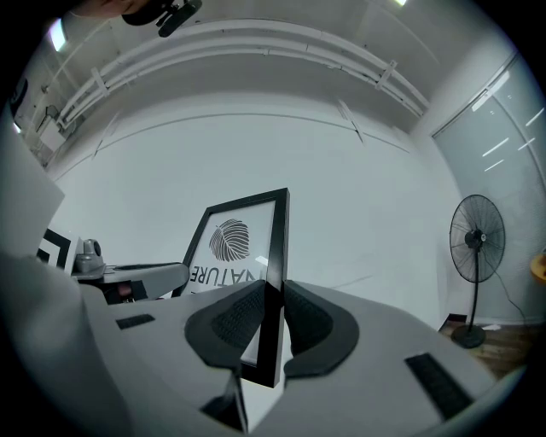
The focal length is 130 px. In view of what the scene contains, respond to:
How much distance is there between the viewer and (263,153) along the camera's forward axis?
26.75 inches

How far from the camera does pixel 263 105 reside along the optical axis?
80.6 cm

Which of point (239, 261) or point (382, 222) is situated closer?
point (239, 261)

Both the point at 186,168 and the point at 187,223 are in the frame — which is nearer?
the point at 187,223

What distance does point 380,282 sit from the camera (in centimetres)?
56.6

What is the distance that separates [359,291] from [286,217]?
0.70m

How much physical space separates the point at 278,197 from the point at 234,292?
112 mm

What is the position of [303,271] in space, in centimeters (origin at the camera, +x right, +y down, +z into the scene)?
(13.3, 24.1, 54.1)

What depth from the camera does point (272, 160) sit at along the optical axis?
67.4 cm

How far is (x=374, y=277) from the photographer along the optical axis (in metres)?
0.57

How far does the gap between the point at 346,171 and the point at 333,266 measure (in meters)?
0.59

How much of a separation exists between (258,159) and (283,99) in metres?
0.83

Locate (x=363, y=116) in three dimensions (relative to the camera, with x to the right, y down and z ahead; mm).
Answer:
(1044, -1172, 1074)

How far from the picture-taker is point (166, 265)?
0.376 ft

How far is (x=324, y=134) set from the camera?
0.81 m

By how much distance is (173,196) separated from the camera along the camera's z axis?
551 mm

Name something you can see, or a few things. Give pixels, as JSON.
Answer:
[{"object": "fan", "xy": [477, 240]}]

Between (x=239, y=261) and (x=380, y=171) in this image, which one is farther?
(x=380, y=171)
